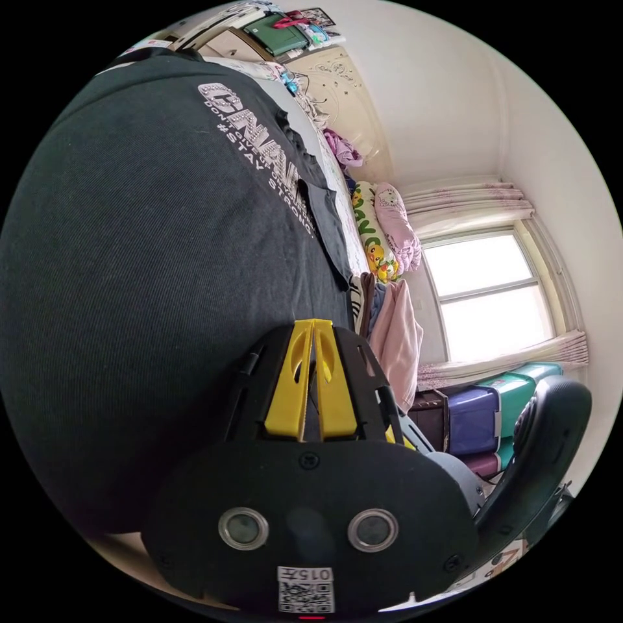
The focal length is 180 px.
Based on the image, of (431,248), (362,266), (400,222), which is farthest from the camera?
(431,248)

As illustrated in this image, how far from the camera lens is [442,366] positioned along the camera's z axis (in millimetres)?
1328

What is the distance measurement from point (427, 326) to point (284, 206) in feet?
6.051

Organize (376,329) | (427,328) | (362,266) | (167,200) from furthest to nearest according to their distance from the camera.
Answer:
(427,328)
(362,266)
(376,329)
(167,200)

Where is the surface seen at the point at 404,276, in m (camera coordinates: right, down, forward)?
(0.994, -0.444, 1.834)

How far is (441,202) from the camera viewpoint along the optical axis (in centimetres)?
168.7

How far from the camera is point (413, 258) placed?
4.892 feet

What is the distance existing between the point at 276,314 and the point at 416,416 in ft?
3.908

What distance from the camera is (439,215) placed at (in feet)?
5.546

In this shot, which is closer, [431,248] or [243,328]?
[243,328]

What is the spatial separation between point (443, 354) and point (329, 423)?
190.8cm

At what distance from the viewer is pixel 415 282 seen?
177.3cm

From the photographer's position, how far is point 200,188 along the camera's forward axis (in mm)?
103

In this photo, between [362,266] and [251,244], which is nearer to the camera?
[251,244]

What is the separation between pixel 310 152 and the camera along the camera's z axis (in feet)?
1.641

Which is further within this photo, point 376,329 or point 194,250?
point 376,329

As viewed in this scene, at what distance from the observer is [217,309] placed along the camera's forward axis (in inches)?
4.28

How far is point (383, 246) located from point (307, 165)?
3.549ft

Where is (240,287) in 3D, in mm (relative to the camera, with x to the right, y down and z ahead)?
(-56, -22, 131)

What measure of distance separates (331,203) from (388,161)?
2246mm

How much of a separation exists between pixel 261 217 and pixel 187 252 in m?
0.107

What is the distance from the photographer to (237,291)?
0.127m

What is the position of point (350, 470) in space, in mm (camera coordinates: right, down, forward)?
(11, 46, 42)
